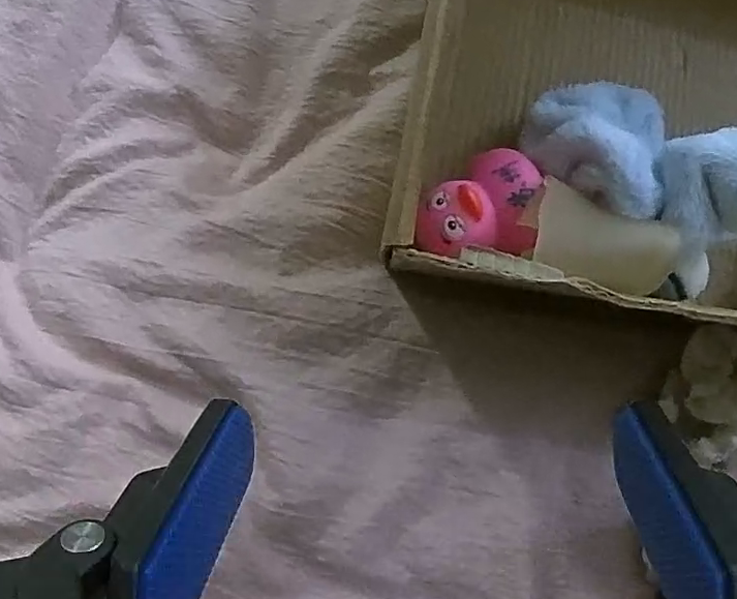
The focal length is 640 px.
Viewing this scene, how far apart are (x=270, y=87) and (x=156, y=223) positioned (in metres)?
0.077

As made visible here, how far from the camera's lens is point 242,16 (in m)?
0.256

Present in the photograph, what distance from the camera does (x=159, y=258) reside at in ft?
0.701

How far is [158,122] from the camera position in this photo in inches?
9.62

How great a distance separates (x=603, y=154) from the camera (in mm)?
174

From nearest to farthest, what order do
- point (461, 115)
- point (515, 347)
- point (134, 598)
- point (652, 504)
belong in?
1. point (134, 598)
2. point (652, 504)
3. point (515, 347)
4. point (461, 115)

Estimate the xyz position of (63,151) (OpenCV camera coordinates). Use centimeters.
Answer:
(-13.2, -6.0, 24.6)

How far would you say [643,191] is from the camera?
0.169 m

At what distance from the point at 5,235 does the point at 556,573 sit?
0.250m

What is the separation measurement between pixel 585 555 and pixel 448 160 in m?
0.148

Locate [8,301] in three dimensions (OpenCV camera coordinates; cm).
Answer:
(-14.1, 0.4, 22.1)

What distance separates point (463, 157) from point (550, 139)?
46 mm

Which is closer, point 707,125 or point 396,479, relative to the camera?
point 396,479

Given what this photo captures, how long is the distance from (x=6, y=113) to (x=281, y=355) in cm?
17.3

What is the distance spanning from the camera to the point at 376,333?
208 millimetres

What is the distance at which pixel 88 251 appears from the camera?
221mm

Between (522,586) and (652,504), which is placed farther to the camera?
(522,586)

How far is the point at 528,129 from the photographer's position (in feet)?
0.678

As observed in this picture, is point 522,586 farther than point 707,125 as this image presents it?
No

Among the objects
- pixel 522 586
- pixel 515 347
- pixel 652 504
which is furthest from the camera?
pixel 515 347

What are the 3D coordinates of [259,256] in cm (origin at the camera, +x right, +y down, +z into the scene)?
(-3.7, -1.4, 21.5)

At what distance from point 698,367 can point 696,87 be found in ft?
0.400

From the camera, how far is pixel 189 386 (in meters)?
0.200
